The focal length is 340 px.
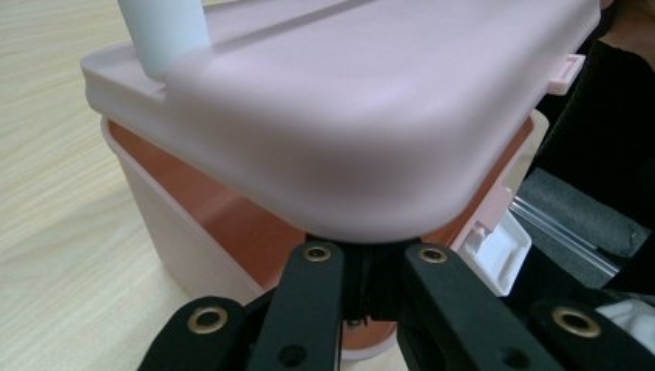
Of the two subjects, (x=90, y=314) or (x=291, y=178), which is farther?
(x=90, y=314)

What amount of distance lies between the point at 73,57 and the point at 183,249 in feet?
1.070

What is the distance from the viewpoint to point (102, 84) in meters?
0.112

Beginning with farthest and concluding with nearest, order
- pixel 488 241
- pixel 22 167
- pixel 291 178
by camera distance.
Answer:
pixel 22 167, pixel 488 241, pixel 291 178

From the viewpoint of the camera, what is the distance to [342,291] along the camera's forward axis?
0.208 feet

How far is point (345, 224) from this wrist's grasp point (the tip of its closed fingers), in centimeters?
3.8

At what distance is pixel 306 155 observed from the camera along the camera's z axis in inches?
2.85

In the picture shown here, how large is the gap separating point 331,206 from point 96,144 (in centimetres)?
29.9

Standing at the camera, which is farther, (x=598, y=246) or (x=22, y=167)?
(x=598, y=246)

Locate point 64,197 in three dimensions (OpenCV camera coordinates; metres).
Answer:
(-0.201, 0.009, 0.254)

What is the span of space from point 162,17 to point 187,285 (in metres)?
0.178

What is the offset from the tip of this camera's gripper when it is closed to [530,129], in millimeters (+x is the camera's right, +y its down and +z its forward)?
(126, -45, 108)

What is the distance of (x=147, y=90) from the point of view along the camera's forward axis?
9.4 centimetres

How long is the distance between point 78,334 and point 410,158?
0.234m

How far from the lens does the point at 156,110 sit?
93 mm

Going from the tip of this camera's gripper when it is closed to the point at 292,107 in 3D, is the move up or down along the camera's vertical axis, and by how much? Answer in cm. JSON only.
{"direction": "up", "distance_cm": 2.4}

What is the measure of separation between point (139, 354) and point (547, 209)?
1.476 m

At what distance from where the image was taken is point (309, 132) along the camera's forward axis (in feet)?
0.229

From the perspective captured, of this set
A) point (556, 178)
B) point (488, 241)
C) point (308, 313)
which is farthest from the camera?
point (556, 178)

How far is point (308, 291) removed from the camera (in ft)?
0.200

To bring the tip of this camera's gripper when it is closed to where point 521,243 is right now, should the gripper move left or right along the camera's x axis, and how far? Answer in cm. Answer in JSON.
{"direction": "right", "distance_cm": 9.6}

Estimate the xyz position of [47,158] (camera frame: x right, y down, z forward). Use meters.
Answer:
(-0.230, -0.022, 0.272)

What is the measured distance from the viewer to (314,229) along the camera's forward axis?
0.262ft

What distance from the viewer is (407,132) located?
67 mm

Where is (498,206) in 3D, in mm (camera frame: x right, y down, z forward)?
(84, 10, 165)

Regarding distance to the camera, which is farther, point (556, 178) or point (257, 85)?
point (556, 178)
